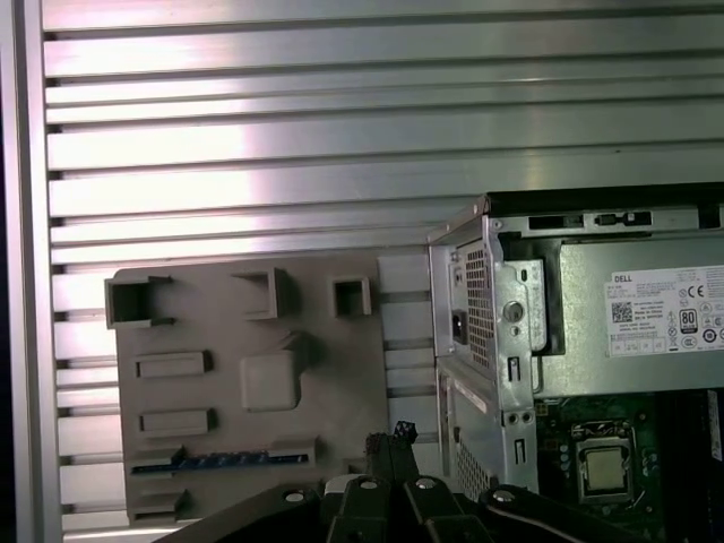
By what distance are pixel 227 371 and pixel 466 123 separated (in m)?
0.290

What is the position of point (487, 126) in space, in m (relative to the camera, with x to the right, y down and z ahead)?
(0.107, -0.129, 0.384)

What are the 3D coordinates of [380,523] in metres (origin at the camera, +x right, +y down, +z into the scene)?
(0.004, 0.050, 0.091)

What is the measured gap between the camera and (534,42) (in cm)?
38.7

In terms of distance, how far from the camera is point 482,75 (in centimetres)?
38.5

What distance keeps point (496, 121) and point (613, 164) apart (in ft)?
0.361

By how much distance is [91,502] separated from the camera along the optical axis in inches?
14.46

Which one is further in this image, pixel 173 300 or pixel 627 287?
pixel 173 300

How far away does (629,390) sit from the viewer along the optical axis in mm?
222

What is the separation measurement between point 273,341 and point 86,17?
32.0 centimetres

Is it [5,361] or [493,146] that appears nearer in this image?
[493,146]

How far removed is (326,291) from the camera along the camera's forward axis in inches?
14.53

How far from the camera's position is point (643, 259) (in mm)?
223

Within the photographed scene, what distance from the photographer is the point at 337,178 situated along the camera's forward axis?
37.9 cm

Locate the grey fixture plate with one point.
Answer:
[239, 386]

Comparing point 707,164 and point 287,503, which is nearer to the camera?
point 287,503

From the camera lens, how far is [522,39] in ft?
1.268

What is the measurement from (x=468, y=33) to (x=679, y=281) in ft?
0.906
